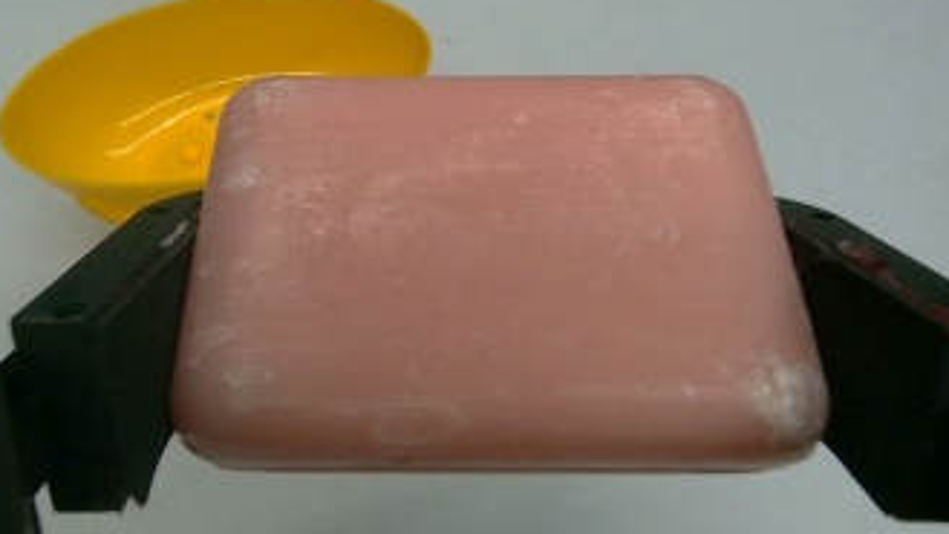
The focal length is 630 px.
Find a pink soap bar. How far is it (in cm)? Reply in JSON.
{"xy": [497, 295], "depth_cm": 7.0}
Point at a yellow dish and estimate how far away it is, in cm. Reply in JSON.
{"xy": [111, 111], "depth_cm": 20.3}
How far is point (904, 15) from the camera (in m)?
0.306
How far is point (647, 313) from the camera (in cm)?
6.9
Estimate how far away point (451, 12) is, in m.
0.290
